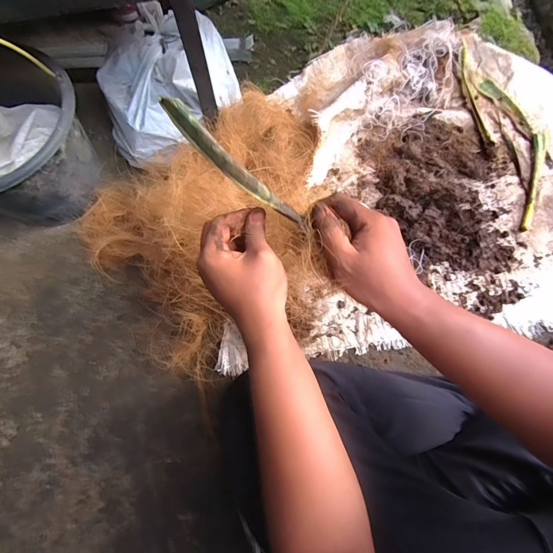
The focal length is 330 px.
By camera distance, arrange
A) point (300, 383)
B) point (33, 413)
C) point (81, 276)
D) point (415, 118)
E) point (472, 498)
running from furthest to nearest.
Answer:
point (415, 118), point (81, 276), point (33, 413), point (472, 498), point (300, 383)

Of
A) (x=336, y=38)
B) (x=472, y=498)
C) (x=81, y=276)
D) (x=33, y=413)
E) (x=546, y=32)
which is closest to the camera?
(x=472, y=498)

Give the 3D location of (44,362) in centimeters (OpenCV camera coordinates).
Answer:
(-40.7, 15.0, 57.2)

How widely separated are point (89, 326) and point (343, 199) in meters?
0.511

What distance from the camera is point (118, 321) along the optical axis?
0.590 metres

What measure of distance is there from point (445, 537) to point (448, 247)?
443mm

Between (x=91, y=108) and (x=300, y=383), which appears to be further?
(x=91, y=108)

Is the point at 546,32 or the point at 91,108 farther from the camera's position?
the point at 546,32

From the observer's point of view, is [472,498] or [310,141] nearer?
[472,498]

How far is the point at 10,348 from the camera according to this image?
22.92 inches

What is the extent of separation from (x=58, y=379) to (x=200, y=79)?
559mm

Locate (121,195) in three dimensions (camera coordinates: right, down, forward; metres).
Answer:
(-0.297, -0.156, 0.627)

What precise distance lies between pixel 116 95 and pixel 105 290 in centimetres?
36.2

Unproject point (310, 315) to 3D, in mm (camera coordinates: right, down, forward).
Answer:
(61, 71, 590)

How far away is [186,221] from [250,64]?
51.3 centimetres

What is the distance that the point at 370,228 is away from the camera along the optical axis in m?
0.312

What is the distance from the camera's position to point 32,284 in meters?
0.619

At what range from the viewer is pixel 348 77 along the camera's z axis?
0.733 metres

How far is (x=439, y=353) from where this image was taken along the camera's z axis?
318 mm

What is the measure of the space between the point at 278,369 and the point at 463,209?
1.734ft

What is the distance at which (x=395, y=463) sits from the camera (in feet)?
1.323

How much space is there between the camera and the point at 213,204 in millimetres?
468

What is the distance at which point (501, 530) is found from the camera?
14.06 inches
